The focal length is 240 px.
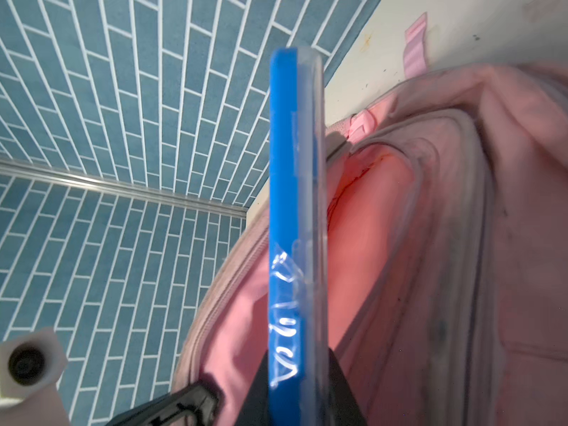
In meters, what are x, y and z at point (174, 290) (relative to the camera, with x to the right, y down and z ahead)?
(-0.343, 0.229, 0.764)

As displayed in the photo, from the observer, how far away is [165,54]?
0.455m

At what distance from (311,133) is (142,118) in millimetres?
634

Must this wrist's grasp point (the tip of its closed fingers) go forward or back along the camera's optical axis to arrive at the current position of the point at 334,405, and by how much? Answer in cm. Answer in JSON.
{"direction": "back", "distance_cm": 3.2}

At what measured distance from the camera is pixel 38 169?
28.51 inches

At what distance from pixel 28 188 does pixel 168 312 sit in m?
0.517

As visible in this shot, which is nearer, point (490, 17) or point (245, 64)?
point (490, 17)

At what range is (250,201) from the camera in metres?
0.906

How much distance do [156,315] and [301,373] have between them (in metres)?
0.796

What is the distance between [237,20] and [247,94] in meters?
0.132

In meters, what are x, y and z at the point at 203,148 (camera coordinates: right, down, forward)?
(-0.217, -0.162, 0.665)

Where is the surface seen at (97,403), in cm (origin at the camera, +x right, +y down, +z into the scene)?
(-45.8, 43.6, 59.2)

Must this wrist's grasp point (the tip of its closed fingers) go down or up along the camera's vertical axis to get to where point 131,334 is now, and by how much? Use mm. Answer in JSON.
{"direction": "down", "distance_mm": 263}

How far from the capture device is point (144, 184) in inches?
31.97

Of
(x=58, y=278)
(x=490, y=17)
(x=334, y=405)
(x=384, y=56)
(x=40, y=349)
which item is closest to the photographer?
(x=334, y=405)

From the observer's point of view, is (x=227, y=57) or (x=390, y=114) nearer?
(x=390, y=114)

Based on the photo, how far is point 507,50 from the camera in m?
0.188

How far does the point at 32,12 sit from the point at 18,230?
0.542m

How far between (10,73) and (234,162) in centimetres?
45.4

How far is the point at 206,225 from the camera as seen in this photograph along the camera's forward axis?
884 mm

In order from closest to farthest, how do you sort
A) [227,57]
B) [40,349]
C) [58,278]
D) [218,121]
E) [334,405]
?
1. [334,405]
2. [40,349]
3. [227,57]
4. [218,121]
5. [58,278]

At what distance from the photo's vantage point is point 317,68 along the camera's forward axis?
3.01 inches

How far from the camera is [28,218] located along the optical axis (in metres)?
0.692

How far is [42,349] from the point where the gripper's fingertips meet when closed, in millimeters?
140

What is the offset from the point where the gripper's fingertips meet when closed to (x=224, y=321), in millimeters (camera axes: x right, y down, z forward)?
(-36, 0, 34)

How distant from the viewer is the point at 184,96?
1.740 feet

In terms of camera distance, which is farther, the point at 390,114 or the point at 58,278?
the point at 58,278
